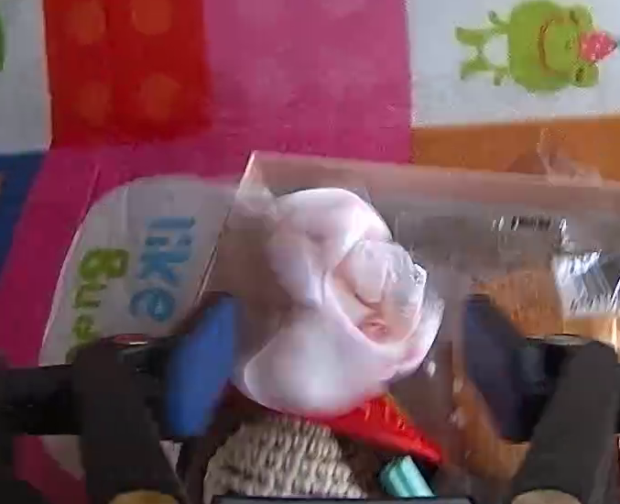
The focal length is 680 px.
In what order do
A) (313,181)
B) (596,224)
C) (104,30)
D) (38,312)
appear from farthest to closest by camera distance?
(104,30), (38,312), (313,181), (596,224)

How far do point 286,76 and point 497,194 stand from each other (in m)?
0.149

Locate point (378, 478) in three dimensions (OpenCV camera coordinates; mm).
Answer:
(17, 60, 172)

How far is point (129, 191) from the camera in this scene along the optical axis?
32.4 centimetres

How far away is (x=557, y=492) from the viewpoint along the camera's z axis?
0.204 feet

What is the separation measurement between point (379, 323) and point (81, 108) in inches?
10.69

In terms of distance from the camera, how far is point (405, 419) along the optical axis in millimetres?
176

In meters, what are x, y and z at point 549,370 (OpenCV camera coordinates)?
(0.034, 0.018, 0.094)

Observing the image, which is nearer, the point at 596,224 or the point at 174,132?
the point at 596,224

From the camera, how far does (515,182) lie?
0.652 feet

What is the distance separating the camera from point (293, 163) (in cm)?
22.3

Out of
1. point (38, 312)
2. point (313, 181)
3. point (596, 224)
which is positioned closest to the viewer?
point (596, 224)

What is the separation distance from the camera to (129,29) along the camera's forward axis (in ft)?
1.084

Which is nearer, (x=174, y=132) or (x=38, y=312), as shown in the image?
(x=38, y=312)

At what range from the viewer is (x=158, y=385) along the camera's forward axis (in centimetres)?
9.7

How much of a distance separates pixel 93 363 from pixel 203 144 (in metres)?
0.246

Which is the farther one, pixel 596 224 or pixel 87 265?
pixel 87 265

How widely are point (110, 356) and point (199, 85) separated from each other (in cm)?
25.7

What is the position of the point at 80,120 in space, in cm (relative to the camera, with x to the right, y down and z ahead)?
(-12.5, -6.8, 35.0)

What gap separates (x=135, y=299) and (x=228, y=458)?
12.7 cm

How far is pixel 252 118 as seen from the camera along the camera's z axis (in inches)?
12.72

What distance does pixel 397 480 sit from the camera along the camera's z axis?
167 millimetres

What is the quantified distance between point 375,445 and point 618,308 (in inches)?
3.00
